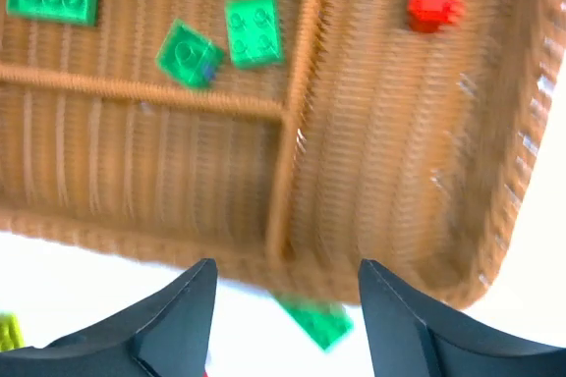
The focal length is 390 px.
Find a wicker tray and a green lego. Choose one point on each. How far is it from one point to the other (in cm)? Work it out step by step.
Wicker tray: pixel (386, 145), depth ≈ 25.4 cm
Green lego: pixel (253, 21), depth ≈ 24.4 cm
Gap in the image plane ≈ 11.6 cm
Depth gap = 25.4 - 24.4 = 1.0 cm
Total distance = √(gap in the image plane² + depth gap²) = √(11.6² + 1.0²) = 11.6 cm
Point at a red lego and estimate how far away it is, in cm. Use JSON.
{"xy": [434, 6], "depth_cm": 21.0}
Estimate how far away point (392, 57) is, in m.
0.248
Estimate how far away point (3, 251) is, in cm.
32.8
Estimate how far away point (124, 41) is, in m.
0.280
